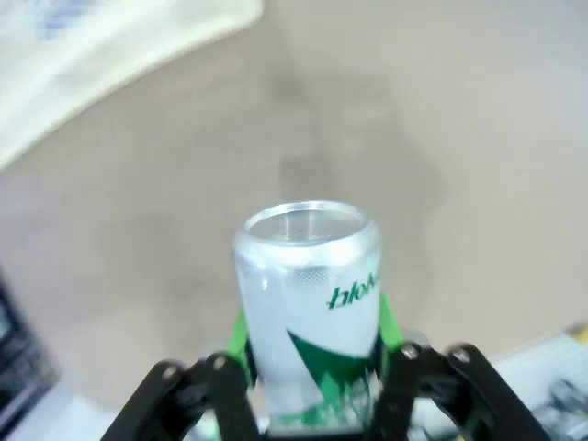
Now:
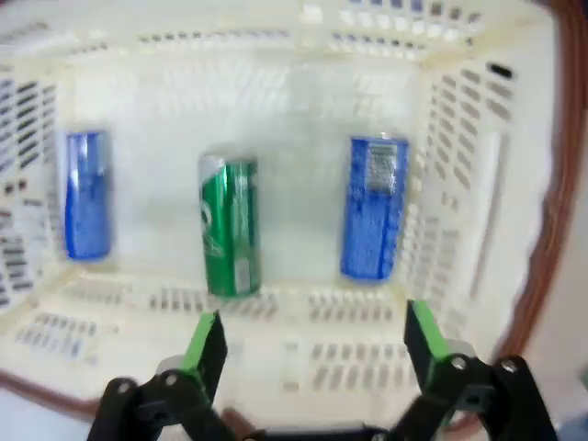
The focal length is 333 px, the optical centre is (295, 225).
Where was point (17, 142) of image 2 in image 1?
out of view
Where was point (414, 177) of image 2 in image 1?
out of view
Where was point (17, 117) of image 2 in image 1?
out of view
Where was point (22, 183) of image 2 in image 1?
out of view
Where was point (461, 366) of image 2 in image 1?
on the gripper
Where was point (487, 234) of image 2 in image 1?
out of view
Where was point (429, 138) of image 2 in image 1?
out of view
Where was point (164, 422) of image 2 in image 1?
on the gripper
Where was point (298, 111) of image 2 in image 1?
out of view
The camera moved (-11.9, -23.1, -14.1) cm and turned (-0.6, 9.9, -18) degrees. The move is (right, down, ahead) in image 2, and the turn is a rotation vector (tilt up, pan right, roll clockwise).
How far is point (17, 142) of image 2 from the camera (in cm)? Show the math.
In image 1: out of view, so can't triangulate
Depth by eye ≈ 21.8 cm
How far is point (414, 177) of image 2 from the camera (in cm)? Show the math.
In image 1: out of view, so can't triangulate
Depth by eye ≈ 29.6 cm
